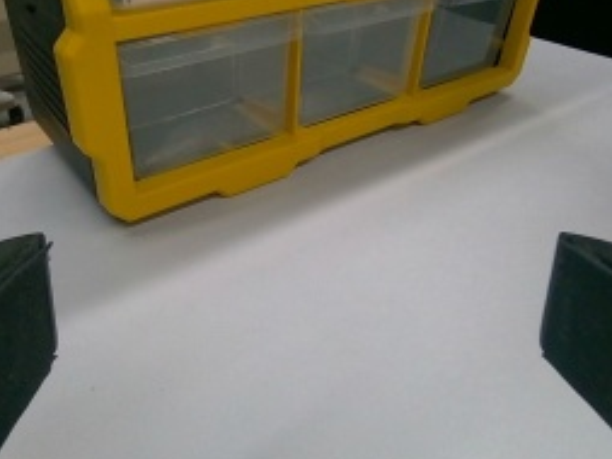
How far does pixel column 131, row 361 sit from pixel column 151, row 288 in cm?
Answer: 4.6cm
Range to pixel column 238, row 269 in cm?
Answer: 27.9cm
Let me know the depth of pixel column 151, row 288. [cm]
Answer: 26.1cm
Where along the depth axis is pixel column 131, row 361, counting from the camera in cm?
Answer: 22.4cm
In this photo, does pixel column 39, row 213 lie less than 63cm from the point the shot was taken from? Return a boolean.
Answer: true
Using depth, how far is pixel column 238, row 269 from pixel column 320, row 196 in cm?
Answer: 8.8cm
